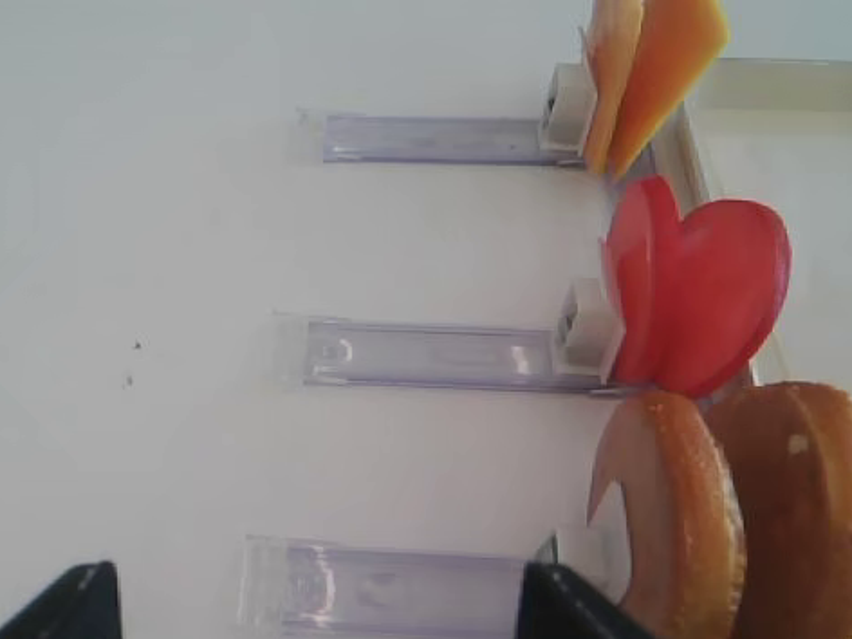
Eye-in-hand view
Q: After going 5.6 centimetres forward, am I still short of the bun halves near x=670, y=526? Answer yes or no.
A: Yes
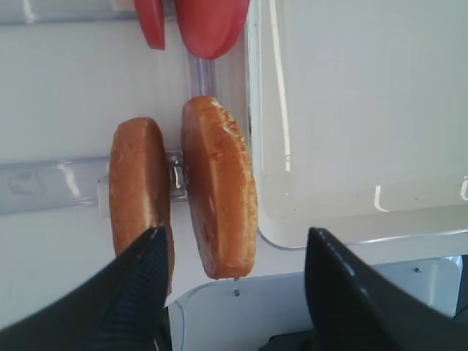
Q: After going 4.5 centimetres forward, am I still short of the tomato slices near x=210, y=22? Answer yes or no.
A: Yes
